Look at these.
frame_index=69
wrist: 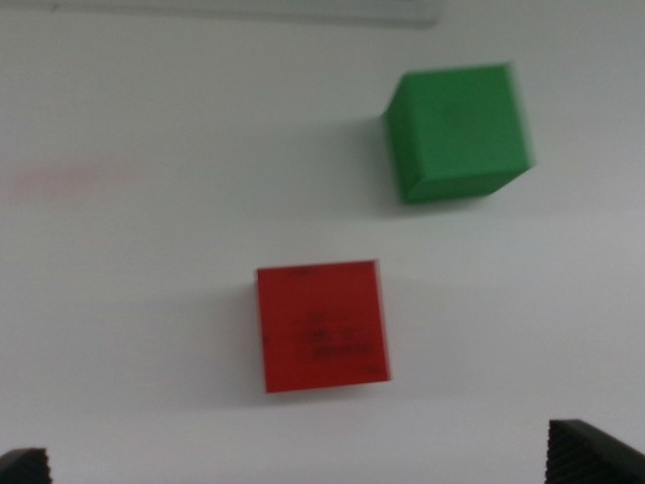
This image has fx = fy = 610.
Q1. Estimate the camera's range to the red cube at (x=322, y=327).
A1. 237 mm

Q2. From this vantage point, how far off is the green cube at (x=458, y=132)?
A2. 261 mm

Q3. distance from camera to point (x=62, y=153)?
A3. 300 mm

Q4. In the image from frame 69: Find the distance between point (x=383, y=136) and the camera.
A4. 307 mm

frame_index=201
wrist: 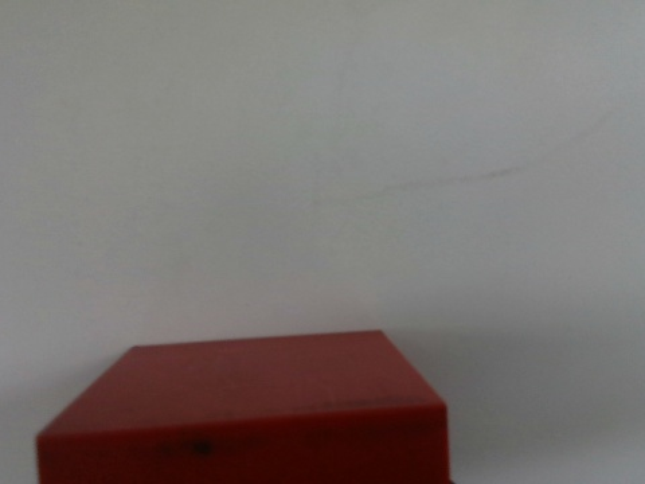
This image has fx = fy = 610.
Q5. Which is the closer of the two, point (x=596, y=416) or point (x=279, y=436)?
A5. point (x=279, y=436)

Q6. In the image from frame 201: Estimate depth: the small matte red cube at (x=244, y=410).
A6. 88 mm

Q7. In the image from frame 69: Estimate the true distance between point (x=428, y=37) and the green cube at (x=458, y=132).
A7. 80 mm

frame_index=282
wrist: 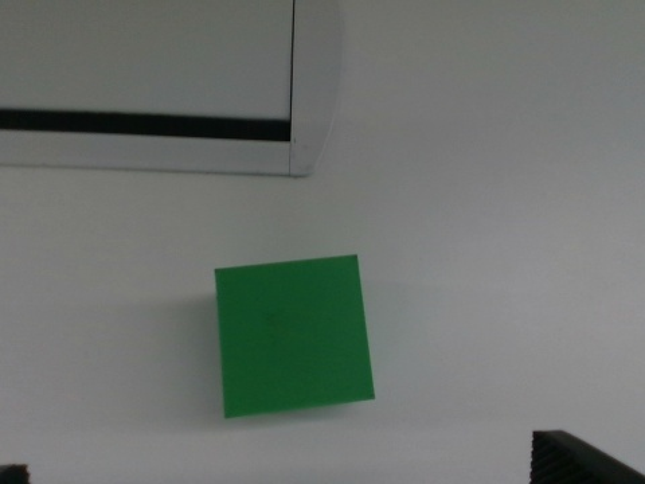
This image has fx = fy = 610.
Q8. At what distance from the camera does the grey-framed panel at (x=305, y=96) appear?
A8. 274 mm

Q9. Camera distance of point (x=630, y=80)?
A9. 269 mm

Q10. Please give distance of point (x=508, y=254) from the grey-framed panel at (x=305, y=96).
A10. 114 mm

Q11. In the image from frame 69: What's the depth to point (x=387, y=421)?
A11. 288 mm

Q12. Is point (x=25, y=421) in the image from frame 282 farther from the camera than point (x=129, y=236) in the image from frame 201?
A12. yep

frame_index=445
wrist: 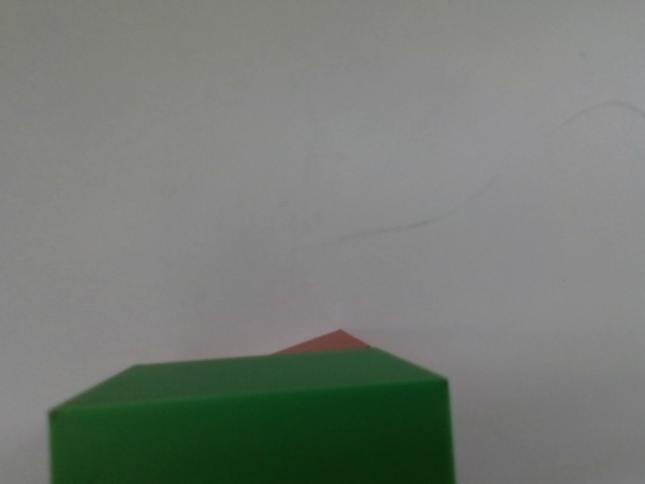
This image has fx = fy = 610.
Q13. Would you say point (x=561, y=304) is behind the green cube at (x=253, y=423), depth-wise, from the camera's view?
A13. yep

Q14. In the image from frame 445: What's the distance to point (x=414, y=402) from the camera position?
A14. 103 mm

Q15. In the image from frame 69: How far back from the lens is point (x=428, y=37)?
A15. 315 mm

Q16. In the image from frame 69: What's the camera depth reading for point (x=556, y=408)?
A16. 290 mm

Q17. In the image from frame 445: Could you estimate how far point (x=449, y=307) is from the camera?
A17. 172 mm

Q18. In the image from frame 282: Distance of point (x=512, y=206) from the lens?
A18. 263 mm

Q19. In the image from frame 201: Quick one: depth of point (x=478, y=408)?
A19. 129 mm

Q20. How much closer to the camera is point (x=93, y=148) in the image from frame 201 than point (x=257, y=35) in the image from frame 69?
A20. 186 mm

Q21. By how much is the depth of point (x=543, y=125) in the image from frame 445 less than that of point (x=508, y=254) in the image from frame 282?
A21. 88 mm

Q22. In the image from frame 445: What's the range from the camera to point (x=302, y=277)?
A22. 174 mm

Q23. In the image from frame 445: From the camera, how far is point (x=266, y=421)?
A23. 93 mm

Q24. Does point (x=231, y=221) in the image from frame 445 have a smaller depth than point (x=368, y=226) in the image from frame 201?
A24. nope

